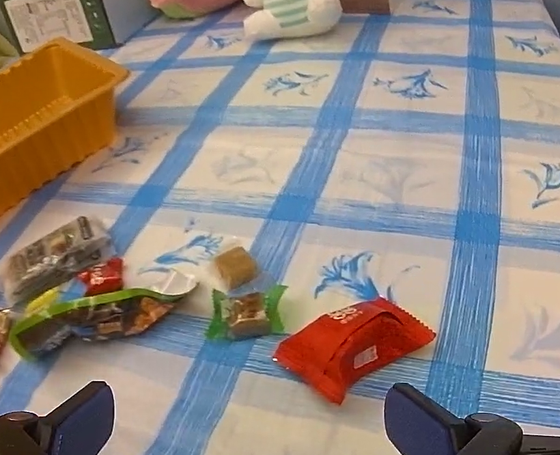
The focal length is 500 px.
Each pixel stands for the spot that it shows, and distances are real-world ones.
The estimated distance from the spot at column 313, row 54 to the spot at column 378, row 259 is 28.9 centimetres.
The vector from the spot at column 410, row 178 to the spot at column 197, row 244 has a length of 15.2 centimetres.
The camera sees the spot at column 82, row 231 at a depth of 33.7 centimetres.
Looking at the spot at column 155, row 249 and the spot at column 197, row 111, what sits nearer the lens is the spot at column 155, row 249.
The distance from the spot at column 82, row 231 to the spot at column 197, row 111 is 18.0 centimetres.
